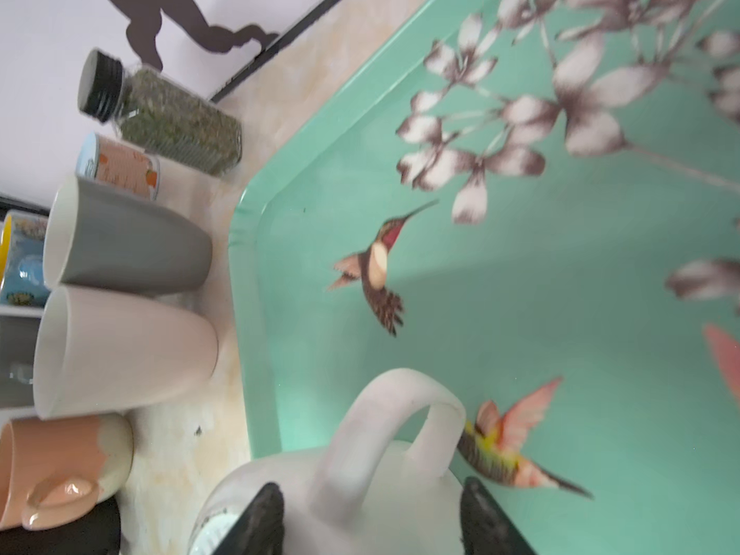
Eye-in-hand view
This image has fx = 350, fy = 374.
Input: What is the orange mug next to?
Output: The pale pink cup
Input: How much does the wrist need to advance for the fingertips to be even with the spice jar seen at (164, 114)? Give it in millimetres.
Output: 226 mm
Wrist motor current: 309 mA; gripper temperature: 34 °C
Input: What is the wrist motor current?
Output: 309 mA
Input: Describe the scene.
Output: A green tray decorated with hummingbirds and flowers lies on a pale, stone-look surface, with a white mug in the gripper over it. To the left are several cups and mugs in grey, pale pink and orange, along with a glass jar of dried green herbs with a black lid.
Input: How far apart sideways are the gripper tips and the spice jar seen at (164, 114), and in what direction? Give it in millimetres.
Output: Left: 146 mm
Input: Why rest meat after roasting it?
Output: Resting lets the juices settle back into the meat, so less runs out when it is carved.
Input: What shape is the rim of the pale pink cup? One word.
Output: Round
